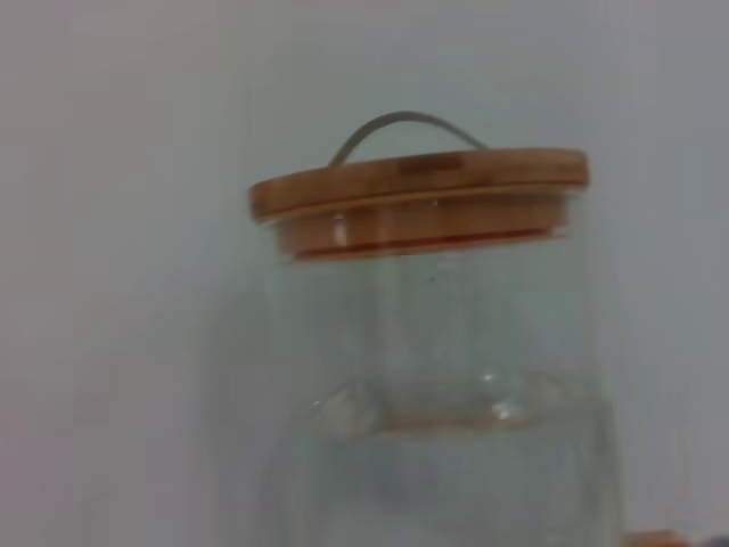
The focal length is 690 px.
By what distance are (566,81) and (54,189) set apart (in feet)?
1.068

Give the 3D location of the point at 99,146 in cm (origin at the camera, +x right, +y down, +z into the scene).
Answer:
(-14.7, -7.6, 40.1)

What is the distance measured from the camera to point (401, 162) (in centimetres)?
24.2

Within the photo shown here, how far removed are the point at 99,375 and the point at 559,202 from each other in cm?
27.0

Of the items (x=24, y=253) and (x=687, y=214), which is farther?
(x=687, y=214)

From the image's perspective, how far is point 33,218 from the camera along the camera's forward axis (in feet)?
1.291

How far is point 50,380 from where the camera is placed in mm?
390

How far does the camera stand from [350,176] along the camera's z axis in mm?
247

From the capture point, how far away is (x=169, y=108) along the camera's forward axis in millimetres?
408

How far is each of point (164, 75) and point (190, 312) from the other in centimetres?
13.9

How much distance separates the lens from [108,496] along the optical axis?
1.285 feet

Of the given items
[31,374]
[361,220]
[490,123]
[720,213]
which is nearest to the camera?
[361,220]

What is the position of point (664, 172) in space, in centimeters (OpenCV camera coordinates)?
(22.0, -7.5, 50.0)

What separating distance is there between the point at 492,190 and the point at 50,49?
0.287 meters

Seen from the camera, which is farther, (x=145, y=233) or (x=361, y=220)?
(x=145, y=233)

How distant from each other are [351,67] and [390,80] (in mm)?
25

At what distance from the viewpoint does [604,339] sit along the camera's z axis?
1.636 ft

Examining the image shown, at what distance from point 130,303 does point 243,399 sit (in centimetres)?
8.5

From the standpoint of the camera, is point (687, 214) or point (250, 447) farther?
point (687, 214)

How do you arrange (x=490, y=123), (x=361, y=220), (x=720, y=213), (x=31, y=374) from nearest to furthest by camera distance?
(x=361, y=220), (x=31, y=374), (x=490, y=123), (x=720, y=213)

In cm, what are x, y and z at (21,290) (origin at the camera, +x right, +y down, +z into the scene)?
(-18.7, 0.7, 39.1)

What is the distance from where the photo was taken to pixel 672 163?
0.501 meters

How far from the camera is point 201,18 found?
0.413 meters
